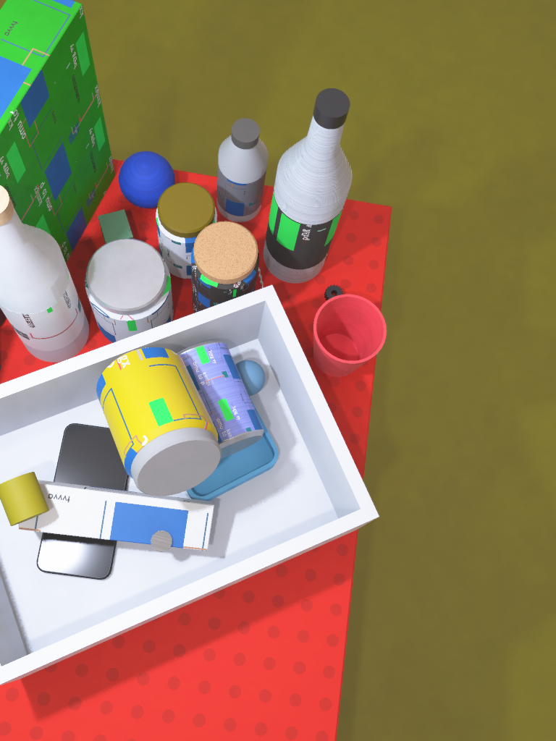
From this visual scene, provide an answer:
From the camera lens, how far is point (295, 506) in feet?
2.88

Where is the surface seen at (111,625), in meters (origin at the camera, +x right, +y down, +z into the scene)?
(-0.150, 0.229, 0.714)

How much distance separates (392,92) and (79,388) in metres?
1.30

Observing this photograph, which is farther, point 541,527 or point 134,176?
point 541,527

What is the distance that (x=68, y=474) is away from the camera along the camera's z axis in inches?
33.76

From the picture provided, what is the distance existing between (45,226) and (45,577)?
1.207ft

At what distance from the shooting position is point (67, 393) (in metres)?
0.83

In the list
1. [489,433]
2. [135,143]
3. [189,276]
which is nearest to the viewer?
[189,276]

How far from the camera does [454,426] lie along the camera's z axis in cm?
161.4

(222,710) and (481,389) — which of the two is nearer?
(222,710)

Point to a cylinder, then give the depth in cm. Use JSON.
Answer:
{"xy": [22, 498], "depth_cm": 74.6}

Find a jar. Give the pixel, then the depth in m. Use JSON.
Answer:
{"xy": [182, 223], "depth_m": 0.840}

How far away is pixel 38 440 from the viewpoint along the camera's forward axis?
0.87m

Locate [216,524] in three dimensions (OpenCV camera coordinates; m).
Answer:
(-0.067, 0.168, 0.864)

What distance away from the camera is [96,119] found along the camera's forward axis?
85.0cm

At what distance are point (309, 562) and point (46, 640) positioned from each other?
11.18 inches

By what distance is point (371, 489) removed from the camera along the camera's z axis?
1.56 metres

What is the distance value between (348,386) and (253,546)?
0.705 feet

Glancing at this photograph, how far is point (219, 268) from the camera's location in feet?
2.62
